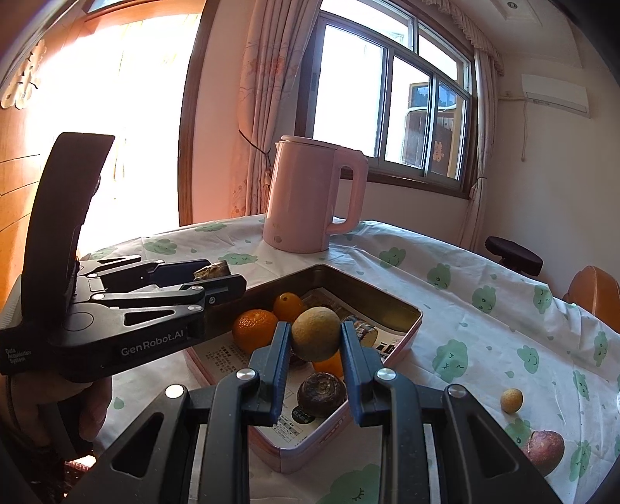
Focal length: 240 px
[request] If one were laid flat on top of the other, which could end up completely hidden from above, the fruit at pixel (x=315, y=331) or the pink kettle? Format: JSON
[reply] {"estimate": "the fruit"}
[request] If the left arm grips the pink kettle across its width and the right arm grips the fruit at pixel (x=315, y=331) the same way, which arm's gripper is open narrower, right arm or left arm? Format: JSON
[reply] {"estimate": "right arm"}
[request] Relative to the fruit at pixel (x=315, y=331), does the pink kettle belong to the background or the foreground of the shot? Format: JSON
[reply] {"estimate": "the background"}
